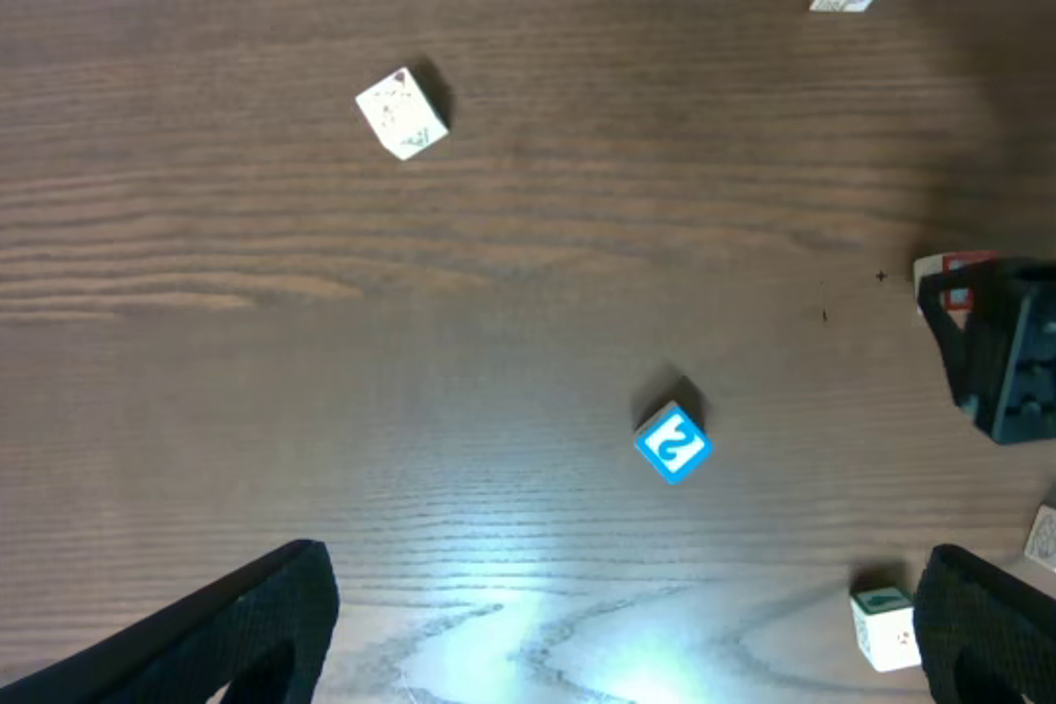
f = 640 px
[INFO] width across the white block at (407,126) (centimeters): 3.0
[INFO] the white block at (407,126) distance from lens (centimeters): 32.0
